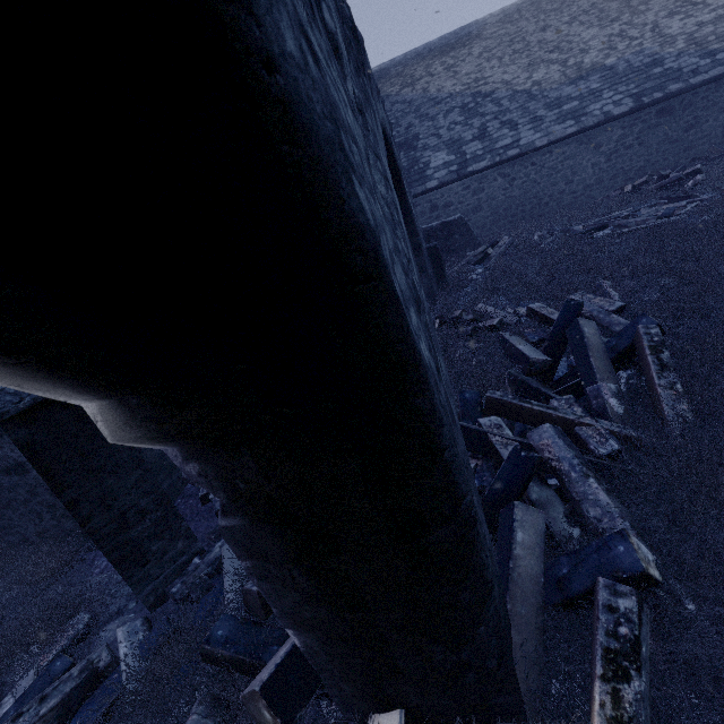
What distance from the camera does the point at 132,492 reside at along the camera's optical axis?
3137mm

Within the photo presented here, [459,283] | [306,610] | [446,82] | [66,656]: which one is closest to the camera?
[306,610]

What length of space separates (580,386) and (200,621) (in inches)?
159

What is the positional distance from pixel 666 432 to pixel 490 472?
124 cm

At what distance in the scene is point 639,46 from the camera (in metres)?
13.5

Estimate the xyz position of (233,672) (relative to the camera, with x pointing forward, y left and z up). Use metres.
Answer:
(2.10, 0.74, -1.80)

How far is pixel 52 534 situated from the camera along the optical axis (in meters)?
4.52

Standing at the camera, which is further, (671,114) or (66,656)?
(671,114)

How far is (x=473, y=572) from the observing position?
1.38 meters

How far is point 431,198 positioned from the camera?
46.4 ft

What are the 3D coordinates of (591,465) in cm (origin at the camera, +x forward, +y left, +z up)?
(256, -162, -73)

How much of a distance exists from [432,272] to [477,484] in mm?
6810

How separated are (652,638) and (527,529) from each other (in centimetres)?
64

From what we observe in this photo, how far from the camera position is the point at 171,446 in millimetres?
1162

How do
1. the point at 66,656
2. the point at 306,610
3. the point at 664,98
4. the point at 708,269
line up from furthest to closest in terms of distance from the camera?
the point at 664,98, the point at 708,269, the point at 66,656, the point at 306,610

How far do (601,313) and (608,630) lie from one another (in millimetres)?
3928

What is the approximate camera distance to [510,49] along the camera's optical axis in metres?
15.5

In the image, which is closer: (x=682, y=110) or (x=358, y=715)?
(x=358, y=715)

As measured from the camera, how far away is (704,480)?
216 centimetres

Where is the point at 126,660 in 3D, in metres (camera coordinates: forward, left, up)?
(2.73, 1.78, -2.25)

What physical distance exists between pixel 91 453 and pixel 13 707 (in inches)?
73.3

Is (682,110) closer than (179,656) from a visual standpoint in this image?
No

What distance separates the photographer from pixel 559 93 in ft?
45.1
